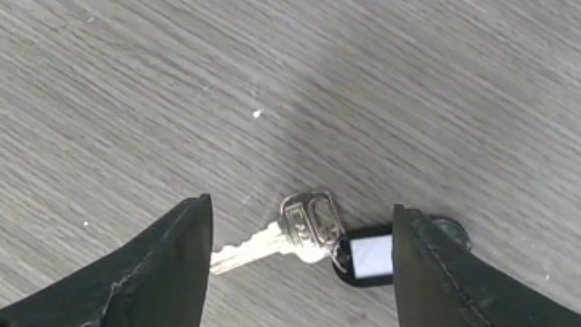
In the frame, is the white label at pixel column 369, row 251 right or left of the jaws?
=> right
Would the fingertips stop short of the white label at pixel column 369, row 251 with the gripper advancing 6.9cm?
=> nope
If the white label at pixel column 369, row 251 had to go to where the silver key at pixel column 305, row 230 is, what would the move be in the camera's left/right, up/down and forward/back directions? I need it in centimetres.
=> left: 2.2cm, up: 0.6cm, forward: 0.7cm
